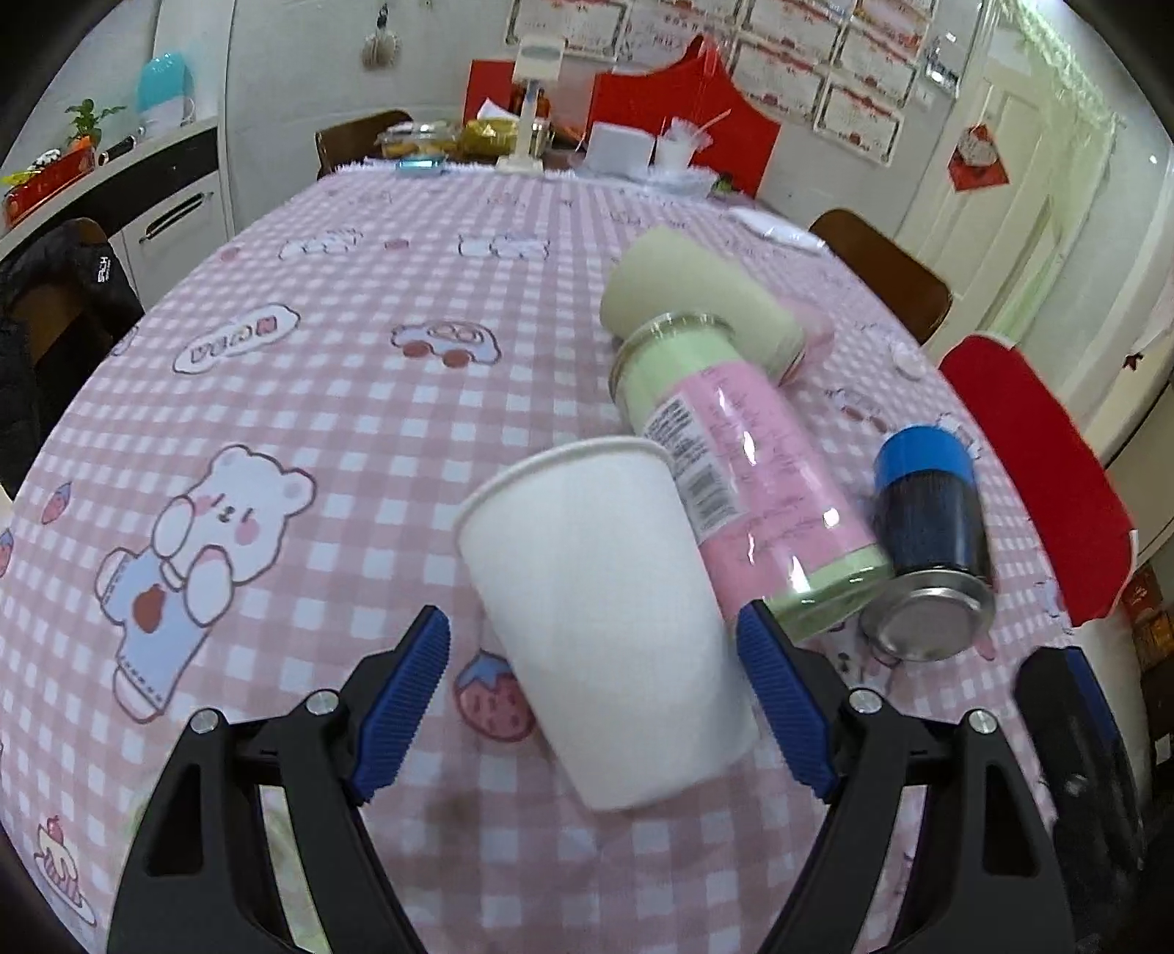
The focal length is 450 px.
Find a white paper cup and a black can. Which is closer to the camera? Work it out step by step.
White paper cup: at (602, 616), depth ≈ 10.0 cm
Black can: at (928, 543), depth ≈ 14.3 cm
Depths: 10.0 < 14.3
Closer to the camera: white paper cup
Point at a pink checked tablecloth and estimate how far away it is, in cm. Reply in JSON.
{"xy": [352, 410], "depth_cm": 19.6}
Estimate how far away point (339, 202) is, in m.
0.381
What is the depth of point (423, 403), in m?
0.208
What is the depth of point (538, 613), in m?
0.103
